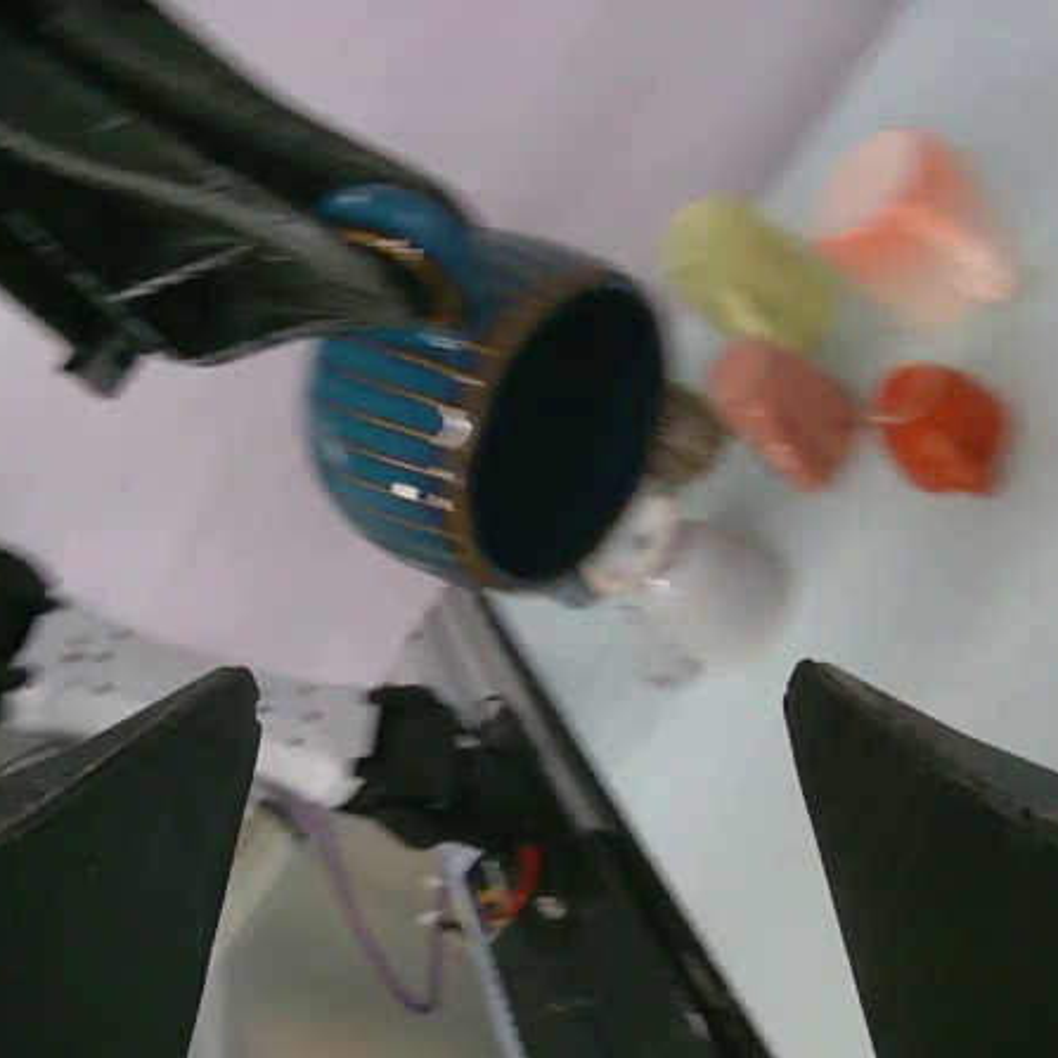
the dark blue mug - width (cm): 8.3
